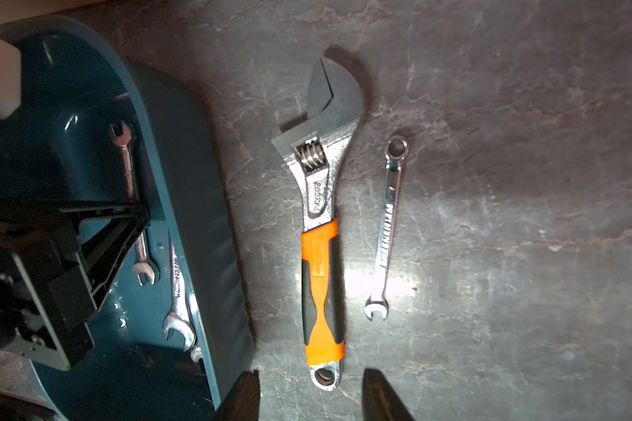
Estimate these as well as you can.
1. Along the gripper's pointing direction, how far is the fingertip plane from the small combination wrench at pixel x=176, y=321?
[A] 22 cm
[B] 12 cm
B
2. Which is closer to the gripper's fingertips, the orange handle at pixel x=321, y=275 or the adjustable wrench at pixel x=313, y=145?
[A] the orange handle
[B] the adjustable wrench
A
